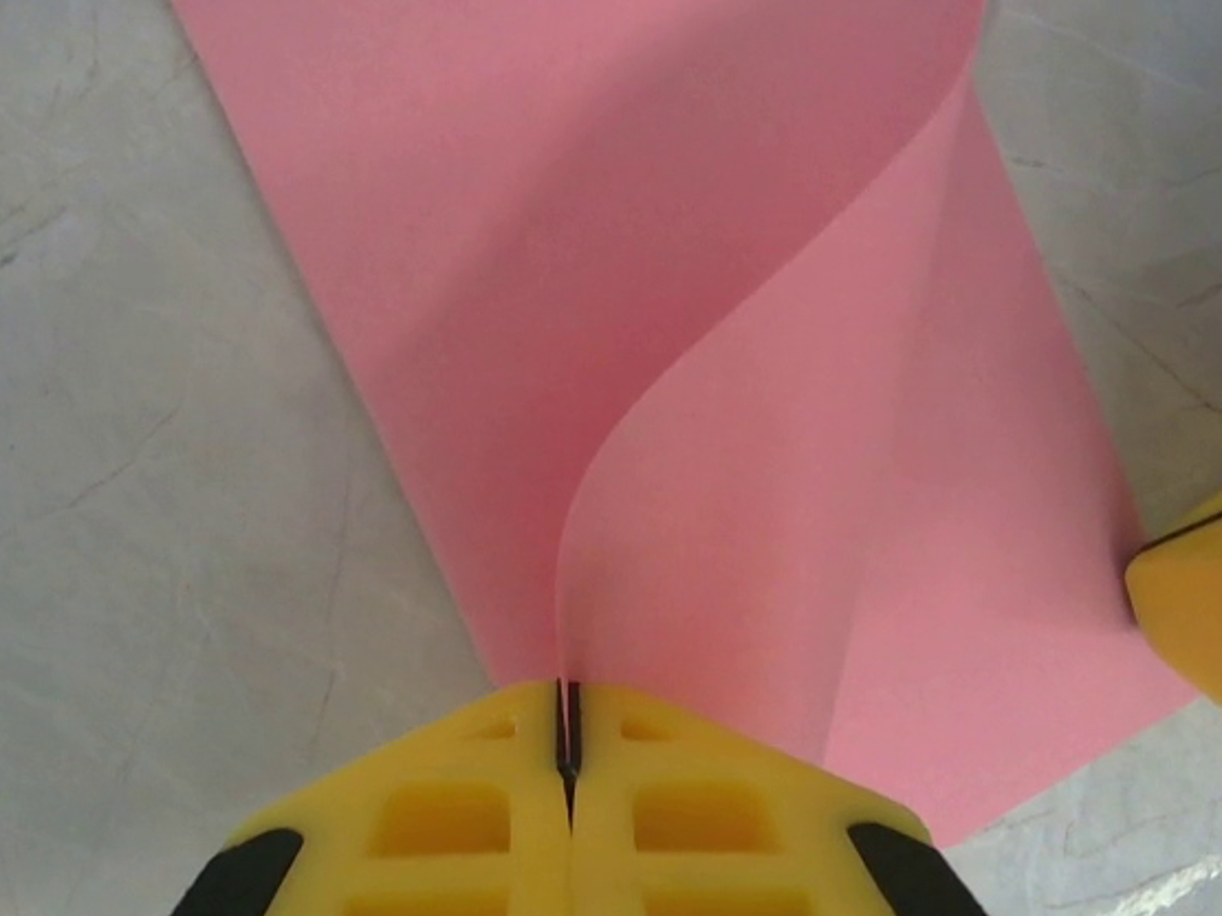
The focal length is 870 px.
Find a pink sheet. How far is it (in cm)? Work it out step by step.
Location: (624, 159)
Edges: (368, 403), (1023, 224)
Apparent size = √((1023 - 368)² + (403 - 224)²) = 679 px
True size ≈ 9.4 cm
Depth = focal length × true size / apparent size = 870 × 9.4 / 679 = 12.0 cm
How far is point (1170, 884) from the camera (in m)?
0.131
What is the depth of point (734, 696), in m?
0.116
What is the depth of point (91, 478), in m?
0.102
